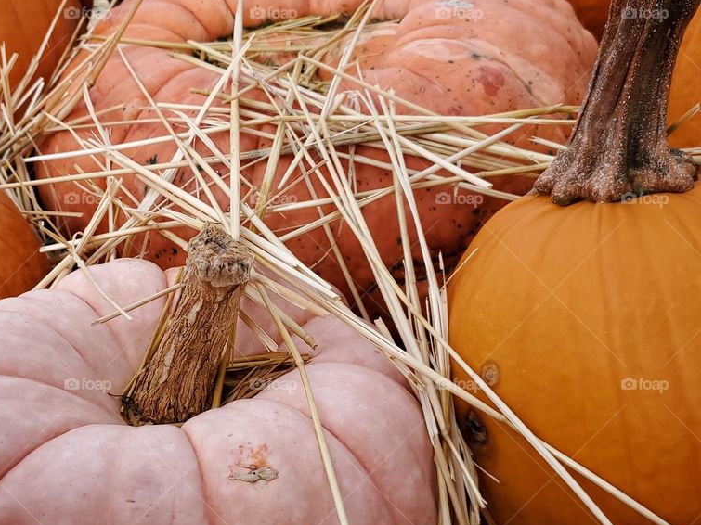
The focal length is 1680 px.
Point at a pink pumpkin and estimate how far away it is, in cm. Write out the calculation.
Location: (396, 50)
Endpoints: (45, 140), (591, 45)
Size in pixels = √((591 - 45)² + (140 - 45)²) = 554 px
True size ≈ 40.7 cm
Distance from the camera = focal length · true size / size in pixels = 1680 · 40.7 / 554 = 123.4 cm
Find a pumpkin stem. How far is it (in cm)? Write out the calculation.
Location: (191, 335)
Endpoints: (153, 423), (229, 236)
Size in pixels = √((229 - 153)² + (423 - 236)²) = 202 px
True size ≈ 11.3 cm
Distance from the camera = focal length · true size / size in pixels = 1680 · 11.3 / 202 = 94.0 cm
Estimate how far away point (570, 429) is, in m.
0.95
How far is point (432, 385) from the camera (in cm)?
98.6
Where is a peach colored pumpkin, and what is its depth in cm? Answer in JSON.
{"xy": [177, 511], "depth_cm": 87.2}
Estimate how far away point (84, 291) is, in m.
1.04
